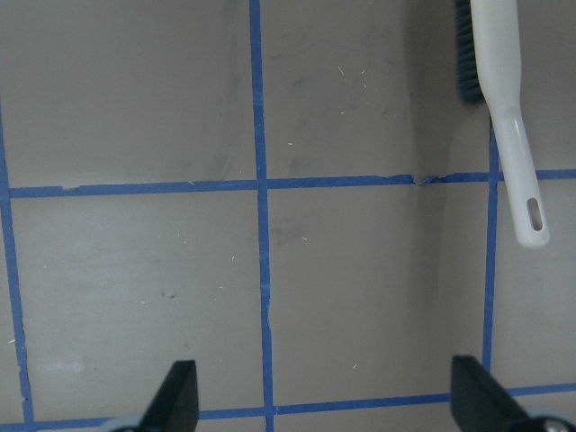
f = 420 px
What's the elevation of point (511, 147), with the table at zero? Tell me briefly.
Relative to the table, the height of point (511, 147) is 6.7 cm.
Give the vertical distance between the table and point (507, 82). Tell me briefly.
Relative to the table, the height of point (507, 82) is 6.0 cm.
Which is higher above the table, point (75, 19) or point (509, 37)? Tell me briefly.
Of point (75, 19) and point (509, 37), point (509, 37) is higher.
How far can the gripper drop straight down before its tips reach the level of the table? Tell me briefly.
The fingertips are 26.1 cm off the table.
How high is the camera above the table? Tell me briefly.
The lens's height over the table is 41.0 cm.
